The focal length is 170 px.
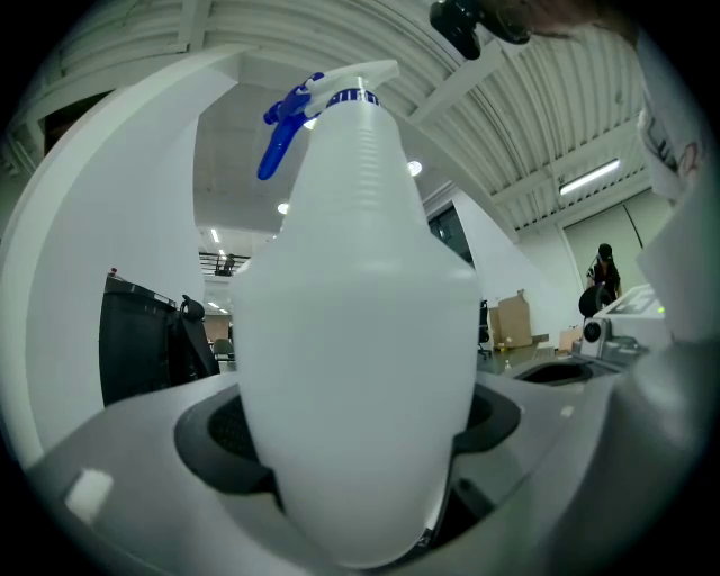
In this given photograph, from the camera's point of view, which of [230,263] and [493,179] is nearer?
[493,179]

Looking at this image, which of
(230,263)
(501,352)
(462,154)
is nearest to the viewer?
(462,154)

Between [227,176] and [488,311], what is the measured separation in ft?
26.253

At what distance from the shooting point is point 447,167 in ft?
4.486

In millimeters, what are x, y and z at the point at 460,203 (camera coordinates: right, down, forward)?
(2929, -2410, 4155)

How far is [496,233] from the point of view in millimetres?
3378

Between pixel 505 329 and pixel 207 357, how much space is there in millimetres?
4724

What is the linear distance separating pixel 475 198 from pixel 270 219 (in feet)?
20.067

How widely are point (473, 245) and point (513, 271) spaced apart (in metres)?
1.226

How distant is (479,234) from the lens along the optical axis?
374.0cm

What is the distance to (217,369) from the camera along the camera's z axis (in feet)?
3.237

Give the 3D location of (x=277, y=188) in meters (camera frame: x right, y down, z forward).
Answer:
(-2.550, -3.099, 4.601)

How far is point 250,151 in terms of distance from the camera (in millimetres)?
3280

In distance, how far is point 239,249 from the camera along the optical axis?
5.985m

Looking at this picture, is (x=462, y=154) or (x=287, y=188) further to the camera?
(x=287, y=188)

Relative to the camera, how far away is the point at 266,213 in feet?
17.391

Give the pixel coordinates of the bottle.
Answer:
(357, 315)

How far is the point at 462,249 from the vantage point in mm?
4452
